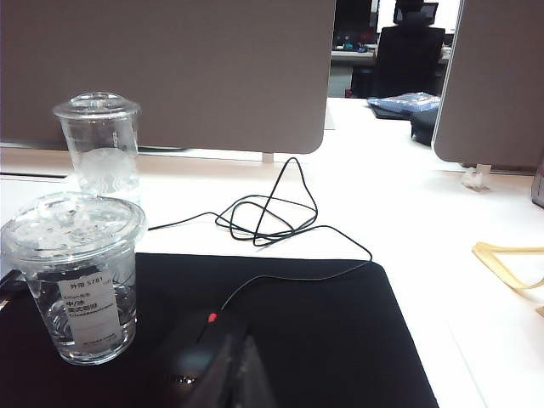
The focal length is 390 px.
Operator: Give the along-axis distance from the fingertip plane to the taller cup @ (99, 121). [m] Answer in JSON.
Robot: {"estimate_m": 0.348}
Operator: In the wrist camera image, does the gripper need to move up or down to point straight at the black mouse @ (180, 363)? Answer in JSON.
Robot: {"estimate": "down"}
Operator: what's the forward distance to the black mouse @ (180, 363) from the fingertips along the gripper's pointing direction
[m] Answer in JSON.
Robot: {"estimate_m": 0.105}
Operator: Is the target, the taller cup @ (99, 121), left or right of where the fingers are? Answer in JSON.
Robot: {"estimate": "left"}
